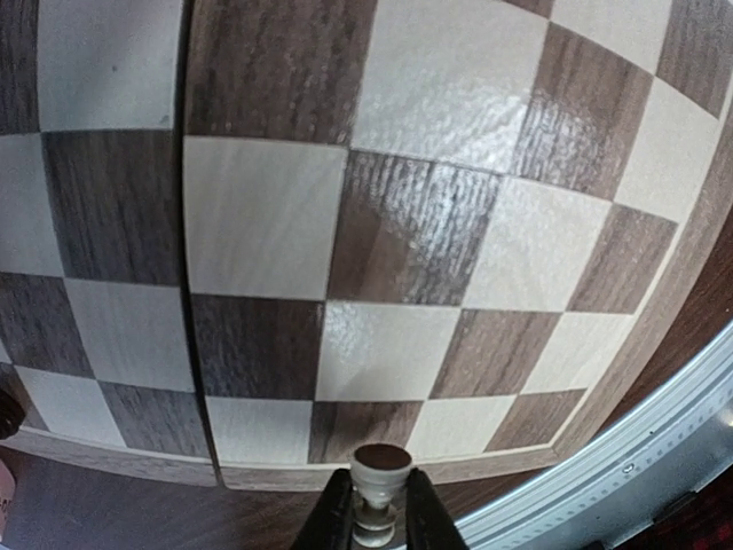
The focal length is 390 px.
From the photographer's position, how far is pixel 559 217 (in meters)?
0.075

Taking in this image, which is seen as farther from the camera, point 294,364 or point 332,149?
point 294,364

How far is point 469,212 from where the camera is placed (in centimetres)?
7.1

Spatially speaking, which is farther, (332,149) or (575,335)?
(575,335)

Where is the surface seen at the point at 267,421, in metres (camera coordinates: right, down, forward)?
(-0.029, 0.035, 0.094)

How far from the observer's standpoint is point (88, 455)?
0.314ft

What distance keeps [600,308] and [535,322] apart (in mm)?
22

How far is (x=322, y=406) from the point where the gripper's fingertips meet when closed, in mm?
27

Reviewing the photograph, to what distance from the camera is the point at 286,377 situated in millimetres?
87

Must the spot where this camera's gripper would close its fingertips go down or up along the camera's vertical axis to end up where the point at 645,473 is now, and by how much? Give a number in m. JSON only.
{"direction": "down", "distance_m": 0.111}

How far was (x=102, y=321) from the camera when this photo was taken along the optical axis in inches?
2.76

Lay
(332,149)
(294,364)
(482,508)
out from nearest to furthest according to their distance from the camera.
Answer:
(332,149), (294,364), (482,508)

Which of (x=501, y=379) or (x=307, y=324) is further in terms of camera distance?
(x=501, y=379)

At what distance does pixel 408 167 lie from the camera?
6.4cm

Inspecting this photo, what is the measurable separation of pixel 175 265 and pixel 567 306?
3.55 inches

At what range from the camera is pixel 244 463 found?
0.342ft

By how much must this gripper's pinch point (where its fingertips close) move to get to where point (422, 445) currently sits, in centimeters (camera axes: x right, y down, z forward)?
(1.3, -0.4, 1.9)

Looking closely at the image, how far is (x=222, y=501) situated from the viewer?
0.165 metres

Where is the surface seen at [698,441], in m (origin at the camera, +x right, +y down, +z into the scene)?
(0.302, 0.146, 0.256)

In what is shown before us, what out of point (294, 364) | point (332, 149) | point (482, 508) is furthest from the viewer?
point (482, 508)

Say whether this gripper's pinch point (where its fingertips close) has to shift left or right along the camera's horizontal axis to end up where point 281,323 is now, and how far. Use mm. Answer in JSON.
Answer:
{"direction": "left", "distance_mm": 21}

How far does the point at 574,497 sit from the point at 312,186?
0.294m

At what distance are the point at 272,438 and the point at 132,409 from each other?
0.040 m

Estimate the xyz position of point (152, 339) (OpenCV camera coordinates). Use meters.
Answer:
(-0.049, 0.012, 0.075)

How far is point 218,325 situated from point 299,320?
0.017m

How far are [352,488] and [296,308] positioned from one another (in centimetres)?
4.9

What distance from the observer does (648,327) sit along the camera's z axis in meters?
0.103
